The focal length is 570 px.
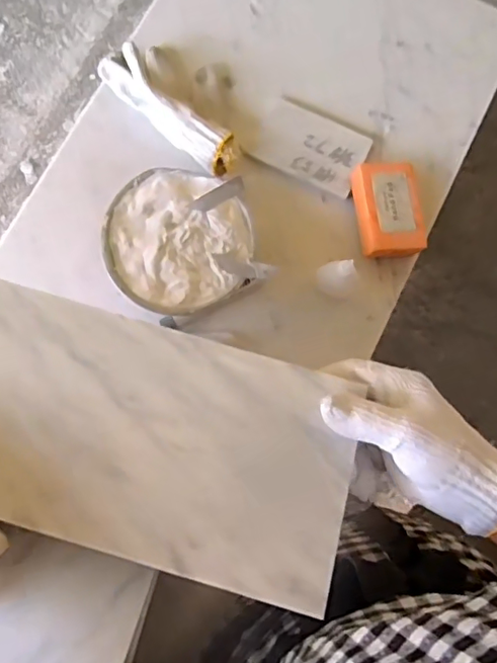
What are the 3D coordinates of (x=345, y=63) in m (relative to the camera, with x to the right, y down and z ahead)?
(0.110, -0.305, 0.638)

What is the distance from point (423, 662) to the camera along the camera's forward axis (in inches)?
10.39

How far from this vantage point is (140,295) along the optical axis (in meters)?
0.539

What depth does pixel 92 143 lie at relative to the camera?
608 millimetres

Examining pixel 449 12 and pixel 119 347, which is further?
pixel 449 12

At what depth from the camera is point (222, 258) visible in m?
0.547

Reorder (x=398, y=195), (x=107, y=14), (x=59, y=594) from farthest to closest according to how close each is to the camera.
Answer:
(x=107, y=14) > (x=398, y=195) > (x=59, y=594)

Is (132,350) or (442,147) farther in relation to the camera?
(442,147)

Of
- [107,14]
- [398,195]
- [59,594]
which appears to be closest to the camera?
[59,594]

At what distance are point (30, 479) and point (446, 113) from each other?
560mm

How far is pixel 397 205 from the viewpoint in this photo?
0.578m

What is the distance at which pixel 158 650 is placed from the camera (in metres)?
0.592

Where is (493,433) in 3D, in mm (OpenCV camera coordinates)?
(579, 240, 1384)

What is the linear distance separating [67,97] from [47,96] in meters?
0.022

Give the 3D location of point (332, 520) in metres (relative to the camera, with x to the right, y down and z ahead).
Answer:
(0.054, 0.122, 0.378)

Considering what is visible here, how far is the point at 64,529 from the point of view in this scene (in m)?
0.358

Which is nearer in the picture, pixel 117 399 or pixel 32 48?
pixel 117 399

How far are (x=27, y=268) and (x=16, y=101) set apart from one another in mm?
199

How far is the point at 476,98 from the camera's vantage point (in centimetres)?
63.3

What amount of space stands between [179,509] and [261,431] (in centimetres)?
7.3

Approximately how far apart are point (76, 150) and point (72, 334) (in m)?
0.295

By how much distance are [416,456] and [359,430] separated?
0.127 feet

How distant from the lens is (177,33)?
0.636 metres
